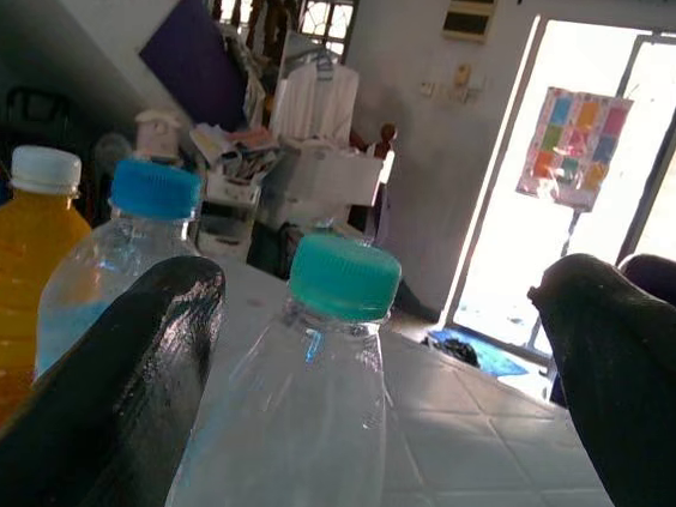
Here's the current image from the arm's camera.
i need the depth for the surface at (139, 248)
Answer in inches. ~7.1 inches
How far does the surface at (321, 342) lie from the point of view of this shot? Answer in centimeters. ~13.4 centimeters
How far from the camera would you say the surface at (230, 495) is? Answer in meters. ~0.125 meters
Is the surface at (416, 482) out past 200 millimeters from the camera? yep
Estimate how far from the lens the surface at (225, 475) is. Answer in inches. ~5.0 inches
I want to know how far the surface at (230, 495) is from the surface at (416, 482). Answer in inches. ~11.2 inches
